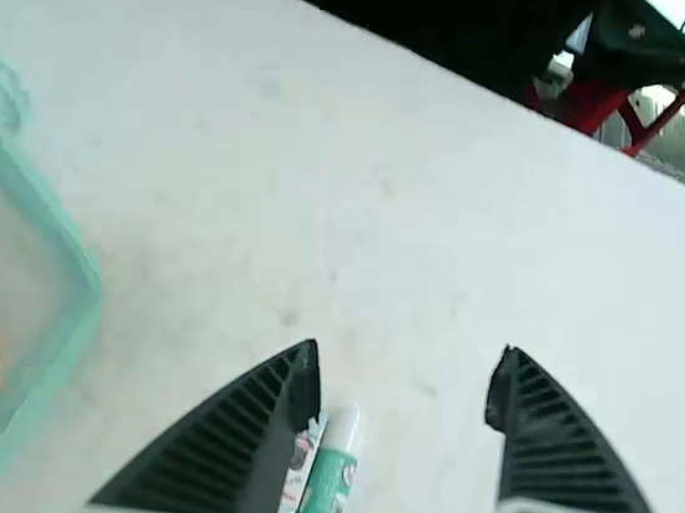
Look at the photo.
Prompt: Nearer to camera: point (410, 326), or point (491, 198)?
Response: point (410, 326)

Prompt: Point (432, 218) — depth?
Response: roughly 36.5 centimetres

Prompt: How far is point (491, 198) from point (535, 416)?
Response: roughly 30.0 centimetres

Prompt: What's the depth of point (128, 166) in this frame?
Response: roughly 32.3 centimetres

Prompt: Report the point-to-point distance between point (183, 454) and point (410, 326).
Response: roughly 23.7 centimetres

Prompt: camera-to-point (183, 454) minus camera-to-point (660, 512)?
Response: roughly -21.2 centimetres

